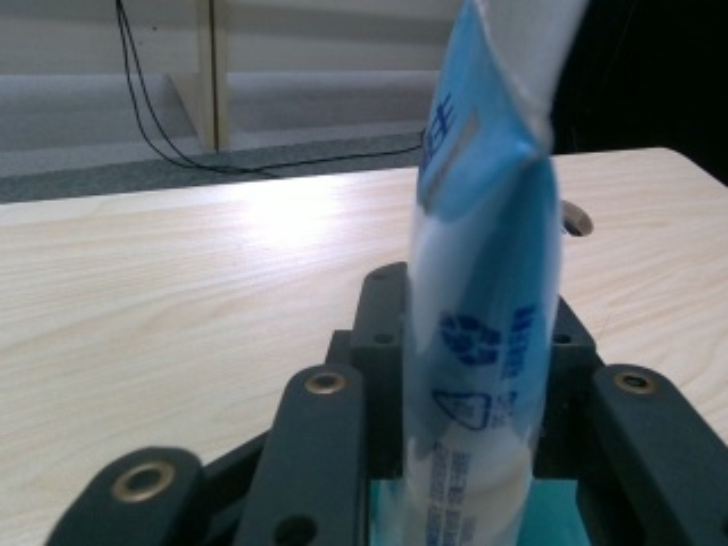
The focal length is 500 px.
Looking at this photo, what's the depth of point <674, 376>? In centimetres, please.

30.1 cm or so.

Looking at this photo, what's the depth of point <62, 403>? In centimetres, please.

22.9 cm or so.

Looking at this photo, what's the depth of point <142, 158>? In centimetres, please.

141.3 cm or so.

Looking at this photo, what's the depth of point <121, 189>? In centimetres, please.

131.3 cm or so.

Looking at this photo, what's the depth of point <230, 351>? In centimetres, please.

26.2 cm or so.

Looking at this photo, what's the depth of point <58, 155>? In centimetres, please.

136.1 cm or so.

